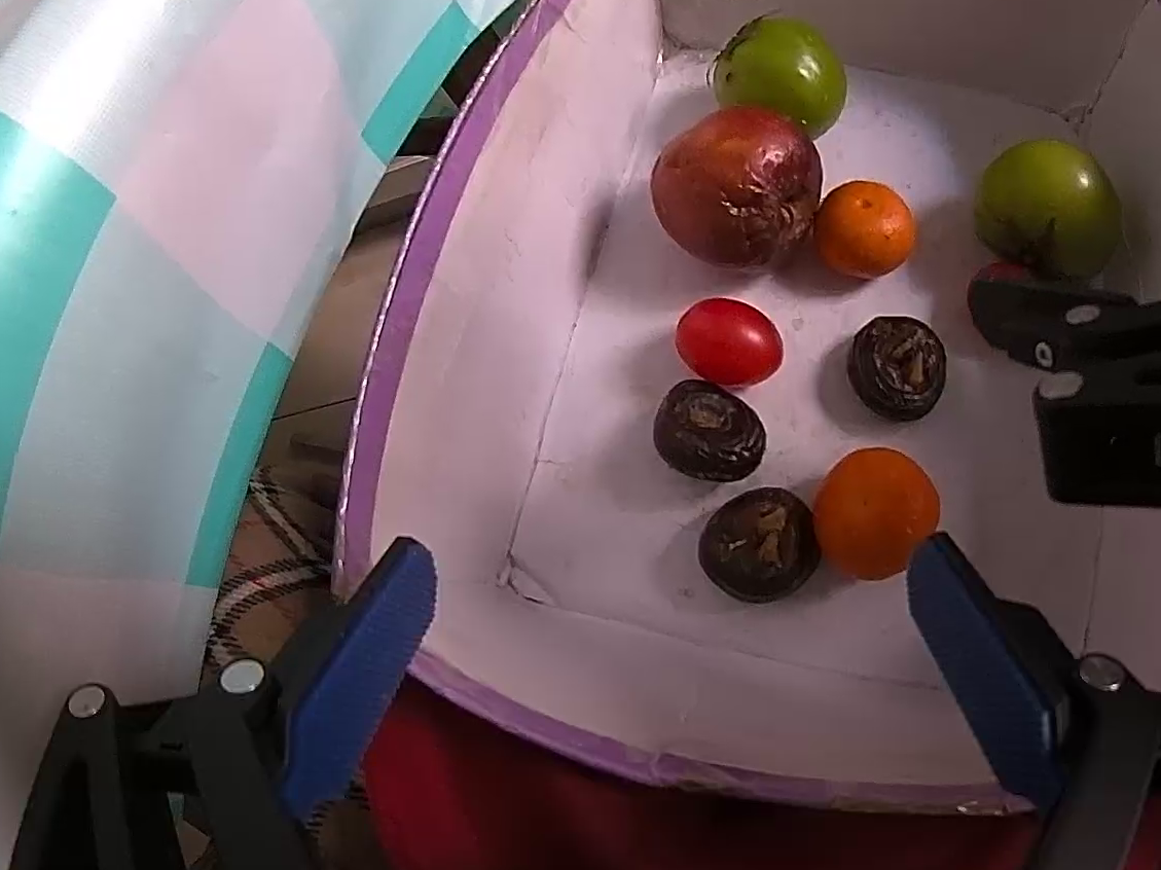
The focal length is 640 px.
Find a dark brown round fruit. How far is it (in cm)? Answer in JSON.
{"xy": [759, 552], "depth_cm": 18.2}
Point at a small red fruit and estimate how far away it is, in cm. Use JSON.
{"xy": [730, 343], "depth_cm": 20.2}
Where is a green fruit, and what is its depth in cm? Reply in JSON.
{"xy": [776, 65], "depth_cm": 22.3}
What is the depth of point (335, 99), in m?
0.112
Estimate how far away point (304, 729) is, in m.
0.060
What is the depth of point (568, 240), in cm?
22.3
